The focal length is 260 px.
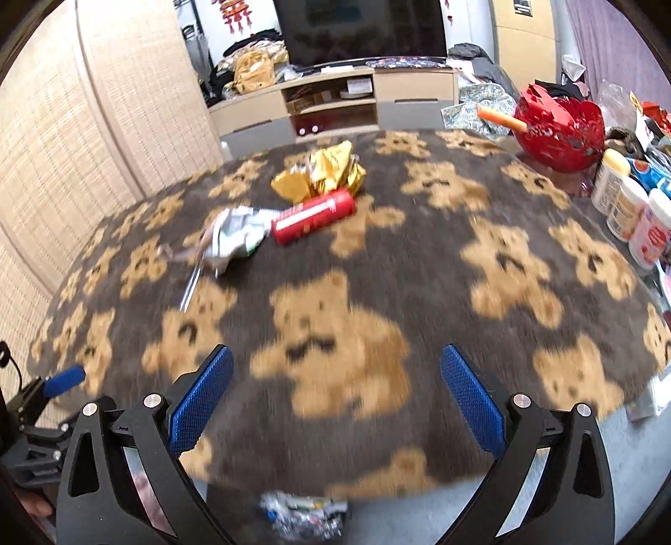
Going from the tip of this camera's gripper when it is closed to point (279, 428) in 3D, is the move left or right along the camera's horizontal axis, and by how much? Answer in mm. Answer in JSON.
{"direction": "left", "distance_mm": 39}

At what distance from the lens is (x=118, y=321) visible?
24.6cm

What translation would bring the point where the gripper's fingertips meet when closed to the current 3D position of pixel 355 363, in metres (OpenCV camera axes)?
(0.014, 0.025, 0.045)

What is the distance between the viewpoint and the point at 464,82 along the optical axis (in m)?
1.097

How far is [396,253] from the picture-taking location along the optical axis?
0.768 feet

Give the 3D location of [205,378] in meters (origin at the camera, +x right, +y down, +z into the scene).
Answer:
(-0.048, 0.038, 0.082)

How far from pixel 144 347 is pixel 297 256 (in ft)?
0.644

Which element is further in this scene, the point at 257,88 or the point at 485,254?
the point at 257,88

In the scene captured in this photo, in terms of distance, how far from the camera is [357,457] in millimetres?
131

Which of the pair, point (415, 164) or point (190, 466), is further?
point (415, 164)

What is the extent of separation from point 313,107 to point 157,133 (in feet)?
3.095

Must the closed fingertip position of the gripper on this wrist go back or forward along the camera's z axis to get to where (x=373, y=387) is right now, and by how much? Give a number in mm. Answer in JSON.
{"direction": "forward", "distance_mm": 31}

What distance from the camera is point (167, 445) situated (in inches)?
1.85

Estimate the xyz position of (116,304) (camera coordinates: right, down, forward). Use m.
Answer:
(-0.309, 0.041, 0.268)

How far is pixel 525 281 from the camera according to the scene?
18.4 cm

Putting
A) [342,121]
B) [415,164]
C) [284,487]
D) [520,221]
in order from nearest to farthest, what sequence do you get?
1. [284,487]
2. [520,221]
3. [415,164]
4. [342,121]

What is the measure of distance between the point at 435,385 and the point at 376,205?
0.208 m

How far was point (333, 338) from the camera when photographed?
191 millimetres

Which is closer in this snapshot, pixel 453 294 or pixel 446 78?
pixel 453 294

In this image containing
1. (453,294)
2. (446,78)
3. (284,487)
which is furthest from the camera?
(446,78)

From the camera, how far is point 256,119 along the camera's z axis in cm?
127.6

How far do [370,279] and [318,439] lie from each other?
0.135 m

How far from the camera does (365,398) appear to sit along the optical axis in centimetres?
15.6

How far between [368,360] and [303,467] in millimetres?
88

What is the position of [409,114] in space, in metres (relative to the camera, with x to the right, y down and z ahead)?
(0.433, -0.926, 1.230)

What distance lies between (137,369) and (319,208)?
26.3cm

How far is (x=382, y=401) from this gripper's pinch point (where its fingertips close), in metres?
0.059
